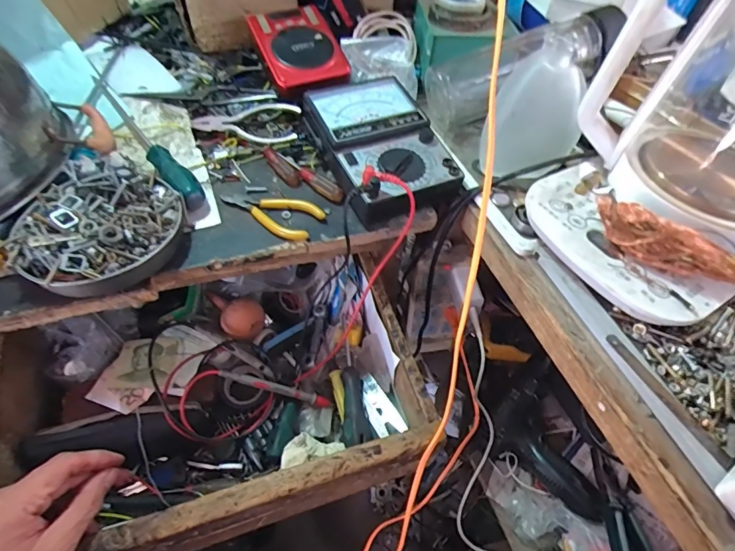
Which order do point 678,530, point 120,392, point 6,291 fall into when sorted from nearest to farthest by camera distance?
point 678,530
point 6,291
point 120,392

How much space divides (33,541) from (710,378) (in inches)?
18.63

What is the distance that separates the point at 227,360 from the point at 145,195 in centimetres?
20.2

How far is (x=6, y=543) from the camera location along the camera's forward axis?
26.9 cm

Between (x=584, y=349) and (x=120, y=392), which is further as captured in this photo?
(x=120, y=392)

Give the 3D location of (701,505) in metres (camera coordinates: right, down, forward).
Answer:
(0.208, 0.143, 0.264)

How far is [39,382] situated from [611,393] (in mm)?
533

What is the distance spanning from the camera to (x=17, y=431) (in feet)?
1.289

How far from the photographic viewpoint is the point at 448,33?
498mm

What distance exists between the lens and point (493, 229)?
40.3cm

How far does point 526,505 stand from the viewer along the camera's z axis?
600 millimetres

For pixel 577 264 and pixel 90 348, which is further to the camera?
pixel 90 348

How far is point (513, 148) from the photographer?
15.84 inches

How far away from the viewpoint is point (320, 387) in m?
0.503

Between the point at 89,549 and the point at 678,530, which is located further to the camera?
the point at 89,549

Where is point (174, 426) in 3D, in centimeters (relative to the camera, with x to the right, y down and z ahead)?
(-18.9, 14.8, 41.5)

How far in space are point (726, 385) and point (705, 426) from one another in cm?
3.5

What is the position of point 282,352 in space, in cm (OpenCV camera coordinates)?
(-10.4, 9.4, 51.8)

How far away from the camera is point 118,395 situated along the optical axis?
419mm

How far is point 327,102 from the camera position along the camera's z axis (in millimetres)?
449

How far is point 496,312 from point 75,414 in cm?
61.9

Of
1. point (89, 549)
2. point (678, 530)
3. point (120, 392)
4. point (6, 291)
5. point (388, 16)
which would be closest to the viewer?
point (678, 530)

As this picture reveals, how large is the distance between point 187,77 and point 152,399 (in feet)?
1.343
